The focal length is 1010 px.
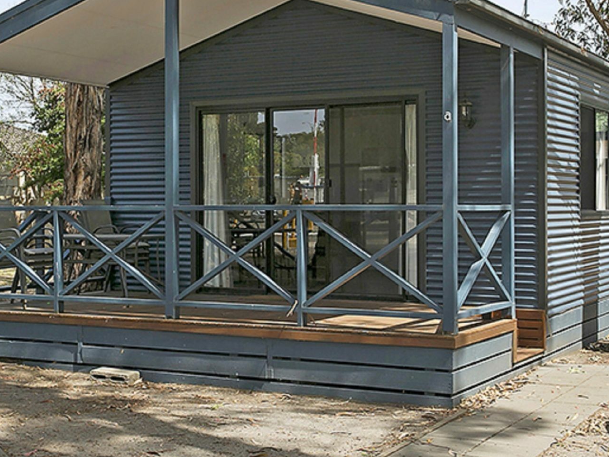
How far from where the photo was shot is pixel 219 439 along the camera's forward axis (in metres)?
5.97

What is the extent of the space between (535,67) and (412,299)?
2.27 meters

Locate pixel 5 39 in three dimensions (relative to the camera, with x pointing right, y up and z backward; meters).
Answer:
(-2.52, 1.59, -8.37)

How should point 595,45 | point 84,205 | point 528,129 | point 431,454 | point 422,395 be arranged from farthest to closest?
point 595,45 → point 84,205 → point 528,129 → point 422,395 → point 431,454

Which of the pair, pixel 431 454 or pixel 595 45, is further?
pixel 595 45

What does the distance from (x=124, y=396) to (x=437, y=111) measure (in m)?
3.57

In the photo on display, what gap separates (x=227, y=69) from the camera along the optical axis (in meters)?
9.58

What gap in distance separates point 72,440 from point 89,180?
258 inches

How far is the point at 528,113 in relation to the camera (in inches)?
335

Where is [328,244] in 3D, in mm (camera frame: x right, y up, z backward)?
(222, -142, -9212)

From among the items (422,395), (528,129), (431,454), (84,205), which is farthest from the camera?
(84,205)

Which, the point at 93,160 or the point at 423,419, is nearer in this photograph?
the point at 423,419

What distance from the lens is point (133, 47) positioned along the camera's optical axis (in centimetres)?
934

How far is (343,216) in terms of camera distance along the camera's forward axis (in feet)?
29.4

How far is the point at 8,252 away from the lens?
27.6 feet

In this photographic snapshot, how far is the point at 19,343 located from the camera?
336 inches

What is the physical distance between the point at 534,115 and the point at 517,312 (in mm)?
1658

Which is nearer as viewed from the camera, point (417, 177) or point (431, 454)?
point (431, 454)

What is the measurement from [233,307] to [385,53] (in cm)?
284

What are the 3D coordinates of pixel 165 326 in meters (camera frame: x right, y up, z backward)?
(-1.07, -0.75, -7.76)

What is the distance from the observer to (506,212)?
7.89m

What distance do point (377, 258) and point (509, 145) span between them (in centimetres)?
178

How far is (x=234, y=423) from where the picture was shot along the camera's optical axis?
6.42 m
